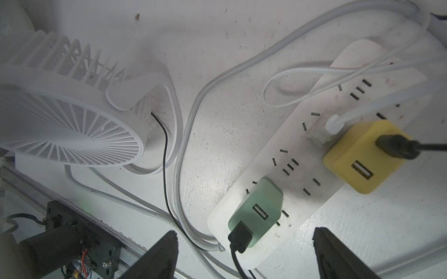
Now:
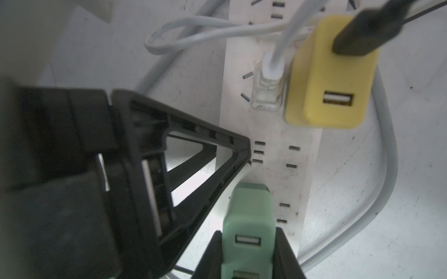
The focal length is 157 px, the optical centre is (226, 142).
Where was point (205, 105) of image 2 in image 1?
[284, 115]
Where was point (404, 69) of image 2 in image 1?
out of view
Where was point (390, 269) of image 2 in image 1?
out of view
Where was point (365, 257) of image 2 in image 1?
out of view
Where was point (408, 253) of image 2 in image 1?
out of view
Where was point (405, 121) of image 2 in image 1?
out of view
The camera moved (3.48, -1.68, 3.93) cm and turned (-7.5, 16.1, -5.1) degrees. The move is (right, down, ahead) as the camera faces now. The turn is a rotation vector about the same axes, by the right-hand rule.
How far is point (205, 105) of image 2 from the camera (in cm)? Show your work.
Same point in image 1: (284, 115)
Lens distortion: small
Without the rotation = (284, 115) rotated by (7.5, -16.1, 5.1) degrees = (241, 99)
Disparity in x = 241 - 205 = 36 px
Pixels from centre = 241 - 226 = 15 px
Depth = (focal length * move right - pixels from centre * move ahead) / disparity = (157 * 3.48 - 15 * 3.93) / 36 = (546.36 - 58.95) / 36 = 487.41 / 36 = 13.5 cm
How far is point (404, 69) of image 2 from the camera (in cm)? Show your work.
Same point in image 1: out of view, so can't triangulate
Depth ~ 12.6 cm
